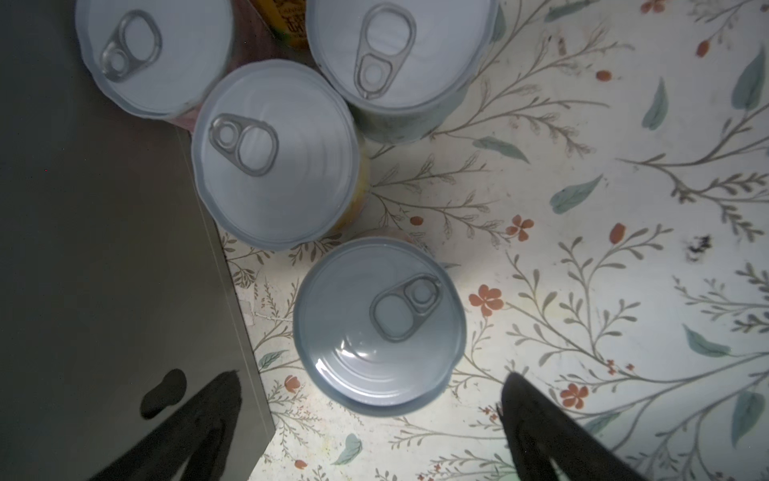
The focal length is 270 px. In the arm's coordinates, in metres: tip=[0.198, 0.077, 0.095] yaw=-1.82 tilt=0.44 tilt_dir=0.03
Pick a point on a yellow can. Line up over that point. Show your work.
Yellow can: pixel (289, 34)
Where the gripper would land: (374, 356)
Offset right in the picture: about -0.052 m
Offset up in the picture: about 0.156 m
Picture right, in the arm's axes = (cos(yaw), sin(yaw)) = (cos(-1.82), sin(-1.82)) = (-0.247, -0.969)
Picture up, in the arm's axes = (-sin(yaw), cos(yaw)) = (0.969, -0.247)
Move = offset right * picture right + offset up * picture up = -0.052 * (-0.247, -0.969) + 0.156 * (0.969, -0.247) = (0.164, 0.012) m
New position = tip + move = (0.198, 0.077) + (0.164, 0.012) = (0.362, 0.089) m
Distance to move = sqrt(0.164^2 + 0.012^2) = 0.164 m
Already lined up (within 0.02 m)? 0.164 >= 0.02, so no
